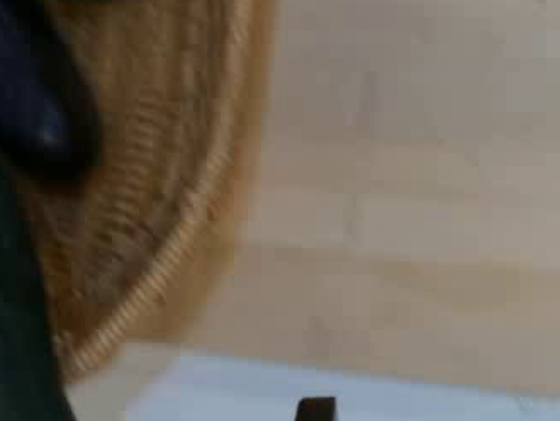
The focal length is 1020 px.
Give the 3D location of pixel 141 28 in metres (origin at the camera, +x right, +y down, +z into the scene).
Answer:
(-0.056, -0.074, 0.428)

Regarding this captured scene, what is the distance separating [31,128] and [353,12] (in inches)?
5.43

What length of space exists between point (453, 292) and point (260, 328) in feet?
0.265

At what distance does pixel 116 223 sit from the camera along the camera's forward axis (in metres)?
0.418

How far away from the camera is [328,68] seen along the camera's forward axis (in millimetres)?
428

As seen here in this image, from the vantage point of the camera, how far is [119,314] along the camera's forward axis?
383mm

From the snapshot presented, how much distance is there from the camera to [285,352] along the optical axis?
41.4cm

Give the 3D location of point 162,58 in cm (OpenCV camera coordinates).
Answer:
(-4.7, -6.1, 42.3)

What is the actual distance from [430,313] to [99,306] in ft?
0.425

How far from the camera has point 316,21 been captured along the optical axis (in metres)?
0.433

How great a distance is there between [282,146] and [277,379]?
0.315ft

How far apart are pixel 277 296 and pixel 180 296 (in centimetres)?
4.2

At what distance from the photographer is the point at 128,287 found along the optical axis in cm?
40.6

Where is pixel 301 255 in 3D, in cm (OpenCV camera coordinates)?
(0.9, 1.8, 41.9)

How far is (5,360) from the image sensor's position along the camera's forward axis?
1.180 feet

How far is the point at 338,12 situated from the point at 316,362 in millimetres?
146

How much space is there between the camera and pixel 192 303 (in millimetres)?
430

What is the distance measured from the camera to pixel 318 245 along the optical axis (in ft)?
1.370
